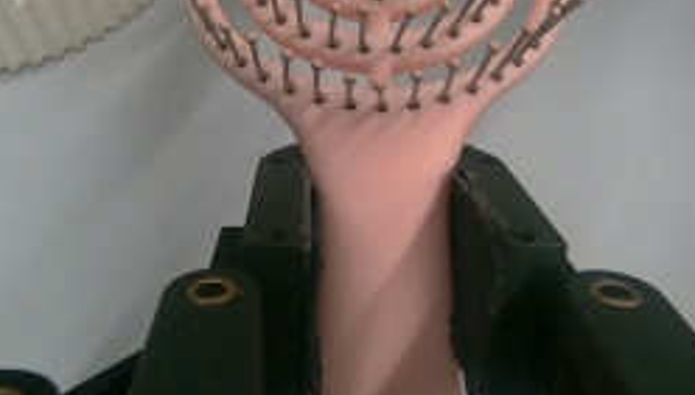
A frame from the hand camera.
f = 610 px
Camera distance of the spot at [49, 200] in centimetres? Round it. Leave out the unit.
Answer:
18
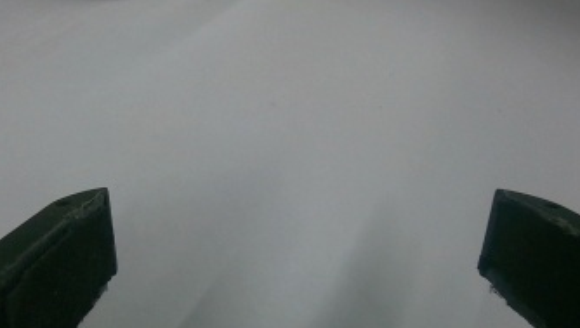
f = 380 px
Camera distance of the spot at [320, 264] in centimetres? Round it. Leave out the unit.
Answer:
14
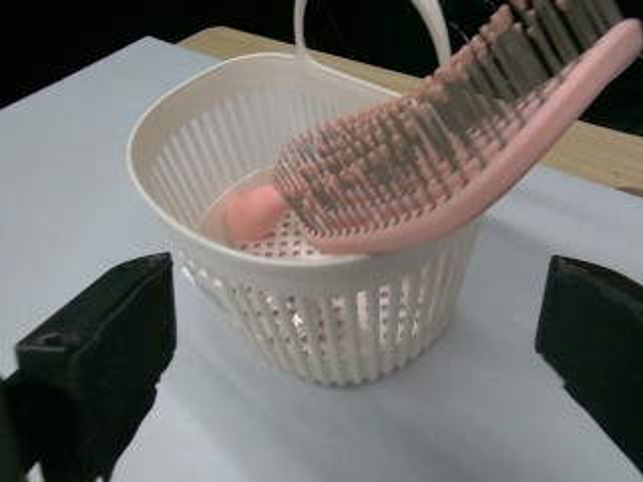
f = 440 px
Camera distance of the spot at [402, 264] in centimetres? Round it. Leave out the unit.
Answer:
14
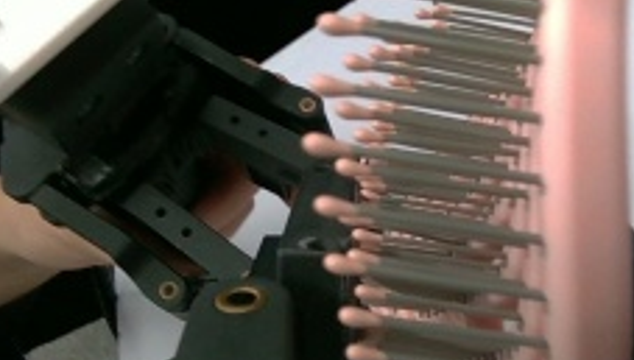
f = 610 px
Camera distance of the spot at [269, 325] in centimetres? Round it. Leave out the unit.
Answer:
7
